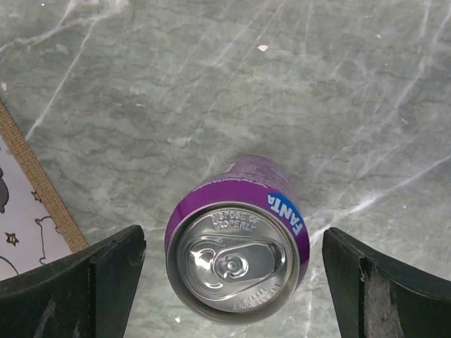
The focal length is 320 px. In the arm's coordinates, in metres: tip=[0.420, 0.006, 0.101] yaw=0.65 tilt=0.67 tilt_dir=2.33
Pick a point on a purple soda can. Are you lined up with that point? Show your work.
Purple soda can: at (238, 245)
Going straight down, the gripper lands at: (238, 229)
Error right in the image ≈ 0.003 m
Error up in the image ≈ 0.002 m
Image right, in the arm's axes = (cos(yaw), sin(yaw)) = (cos(0.65), sin(0.65)) = (0.796, 0.605)
Image up, in the arm's axes = (-sin(yaw), cos(yaw)) = (-0.605, 0.796)
Move = error right × image right + error up × image up = 0.003 × (0.796, 0.605) + 0.002 × (-0.605, 0.796) = (0.001, 0.003) m
Target = tip + move = (0.420, 0.006) + (0.001, 0.003) = (0.421, 0.009) m
Distance to move = √(0.001² + 0.003²) = 0.003 m
Lined up (within 0.02 m)? 0.003 < 0.02, so yes
